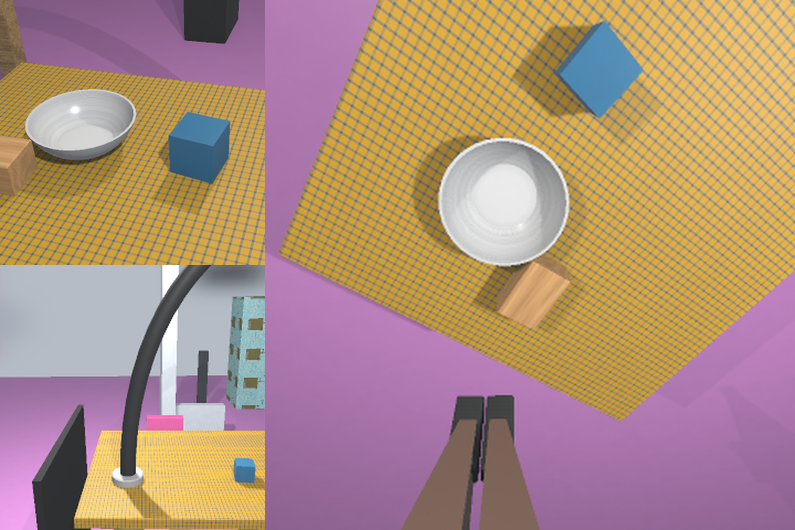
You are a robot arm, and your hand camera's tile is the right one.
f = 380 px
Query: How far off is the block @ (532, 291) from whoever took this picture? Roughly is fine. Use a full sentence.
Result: From the lens, the block @ (532, 291) is about 439 millimeters away.
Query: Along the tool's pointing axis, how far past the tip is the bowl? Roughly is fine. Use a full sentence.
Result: In the gripper's forward direction, the gap from the tips to the bowl measures 305 millimeters.
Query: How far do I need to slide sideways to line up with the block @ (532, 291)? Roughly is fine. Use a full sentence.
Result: The off-center distance of the block @ (532, 291) from the gripper centerline is 29 millimeters to the right.
